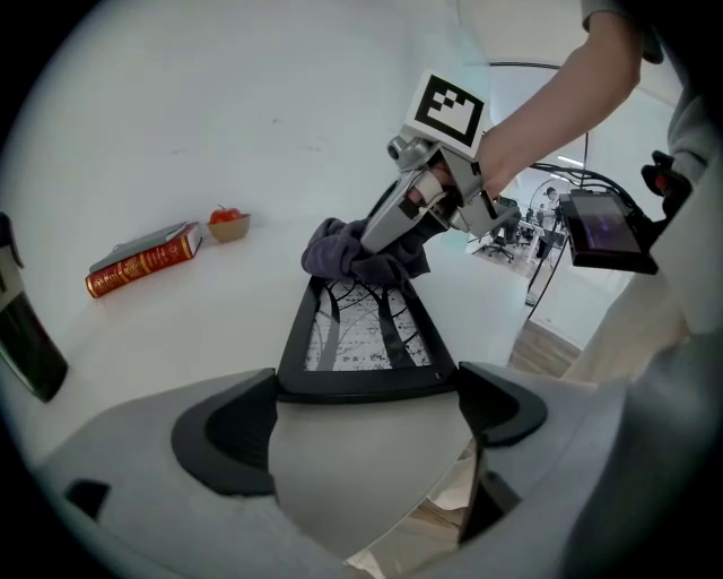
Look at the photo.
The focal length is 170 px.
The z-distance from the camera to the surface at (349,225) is 0.175 m.
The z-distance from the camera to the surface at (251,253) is 0.284 m.
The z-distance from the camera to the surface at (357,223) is 0.177 m.
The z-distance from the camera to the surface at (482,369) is 0.072 m.
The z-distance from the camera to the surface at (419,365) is 0.107 m.
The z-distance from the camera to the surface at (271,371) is 0.083 m.
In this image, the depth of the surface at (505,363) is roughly 0.114 m.
